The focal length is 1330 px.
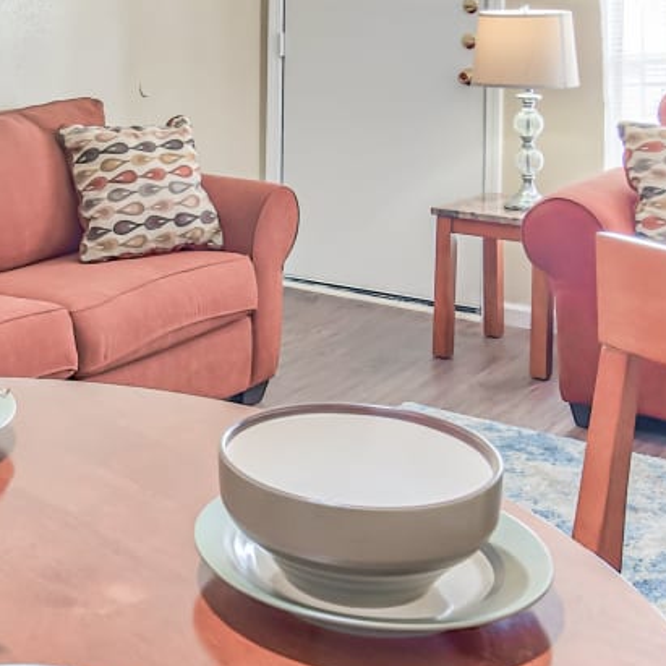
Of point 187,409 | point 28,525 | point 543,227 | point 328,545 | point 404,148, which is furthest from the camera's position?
point 404,148

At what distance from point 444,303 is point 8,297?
1.79 m

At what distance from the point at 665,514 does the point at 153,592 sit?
2.63m

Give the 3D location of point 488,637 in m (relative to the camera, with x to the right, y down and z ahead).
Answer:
(0.10, 0.20, 0.90)

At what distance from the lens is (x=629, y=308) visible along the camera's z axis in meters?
1.23

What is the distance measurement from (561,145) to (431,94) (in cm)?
59

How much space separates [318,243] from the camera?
5.97m

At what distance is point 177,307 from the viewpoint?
12.7 ft

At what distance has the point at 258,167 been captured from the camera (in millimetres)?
6061

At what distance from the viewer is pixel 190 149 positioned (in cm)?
435

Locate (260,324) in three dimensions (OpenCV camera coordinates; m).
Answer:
(-0.23, -0.02, 4.24)

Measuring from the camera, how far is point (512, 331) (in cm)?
533

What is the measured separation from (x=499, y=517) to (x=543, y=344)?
147 inches

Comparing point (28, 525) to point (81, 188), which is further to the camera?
point (81, 188)

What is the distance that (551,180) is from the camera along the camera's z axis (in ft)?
17.6

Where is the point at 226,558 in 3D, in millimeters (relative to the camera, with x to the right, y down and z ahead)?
(-76, 162, 955)

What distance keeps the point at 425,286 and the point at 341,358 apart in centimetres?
90

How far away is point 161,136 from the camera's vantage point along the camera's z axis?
4.33 metres

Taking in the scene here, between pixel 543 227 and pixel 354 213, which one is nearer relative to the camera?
pixel 543 227

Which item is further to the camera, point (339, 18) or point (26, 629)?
point (339, 18)

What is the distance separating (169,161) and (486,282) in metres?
1.45

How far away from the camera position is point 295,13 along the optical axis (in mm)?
5895

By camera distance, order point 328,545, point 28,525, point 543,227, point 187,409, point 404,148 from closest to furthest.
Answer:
1. point 328,545
2. point 28,525
3. point 187,409
4. point 543,227
5. point 404,148
